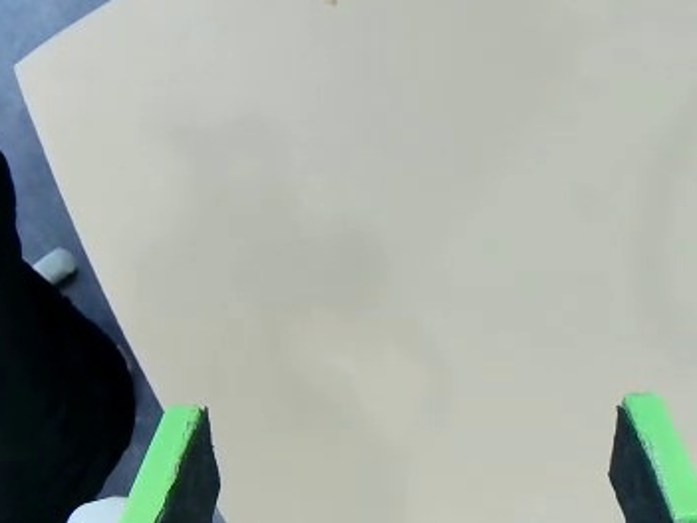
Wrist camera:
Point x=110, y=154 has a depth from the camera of 21 inches.
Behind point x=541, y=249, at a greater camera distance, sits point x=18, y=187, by 40 inches.
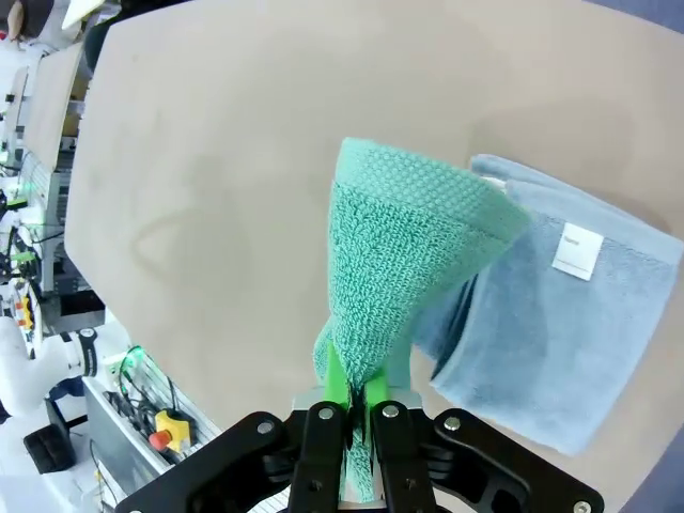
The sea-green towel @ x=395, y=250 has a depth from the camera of 5 inches.
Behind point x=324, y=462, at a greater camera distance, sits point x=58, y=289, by 61 inches.
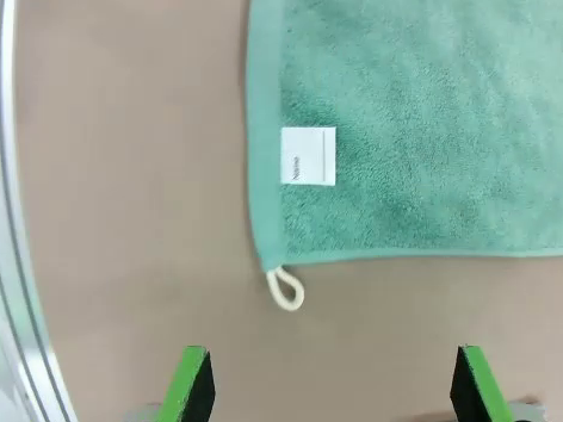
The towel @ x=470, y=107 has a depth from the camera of 10 inches.
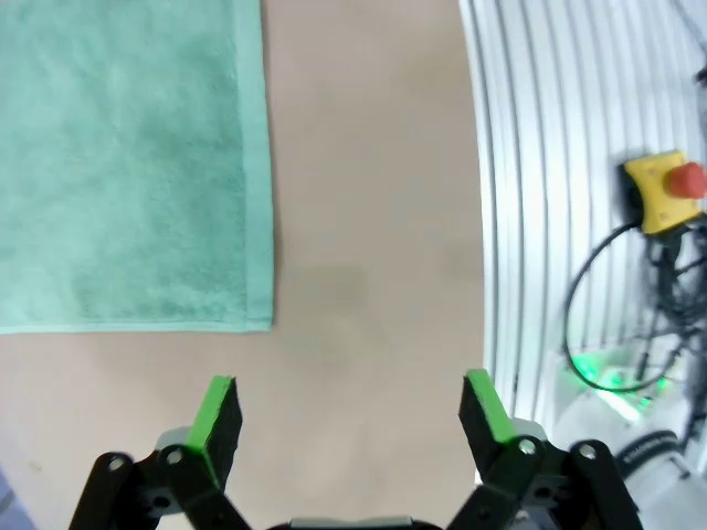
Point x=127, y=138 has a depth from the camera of 10 inches.
